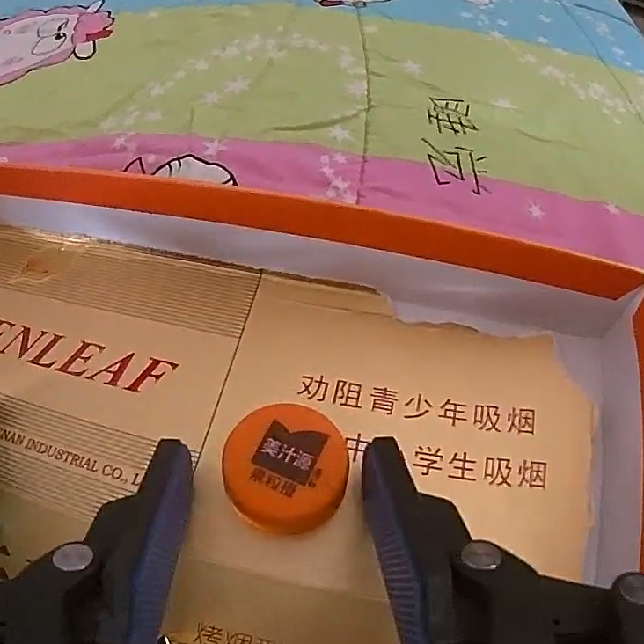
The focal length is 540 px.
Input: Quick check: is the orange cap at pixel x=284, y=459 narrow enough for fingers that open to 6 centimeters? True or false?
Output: True.
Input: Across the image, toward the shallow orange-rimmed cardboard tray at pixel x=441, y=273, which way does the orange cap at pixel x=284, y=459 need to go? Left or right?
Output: Right.
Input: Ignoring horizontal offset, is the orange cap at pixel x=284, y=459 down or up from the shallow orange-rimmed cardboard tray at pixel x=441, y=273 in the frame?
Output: Down.
